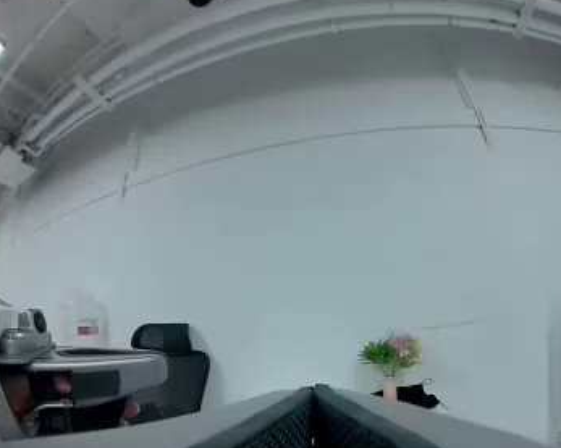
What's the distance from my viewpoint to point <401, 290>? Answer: Approximately 97 centimetres.
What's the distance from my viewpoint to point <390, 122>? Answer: Approximately 128 centimetres.
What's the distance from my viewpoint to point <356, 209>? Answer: Approximately 116 centimetres.
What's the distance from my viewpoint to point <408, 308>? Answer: Approximately 94 centimetres.
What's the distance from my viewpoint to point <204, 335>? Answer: Approximately 119 centimetres.
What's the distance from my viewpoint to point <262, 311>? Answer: Approximately 114 centimetres.
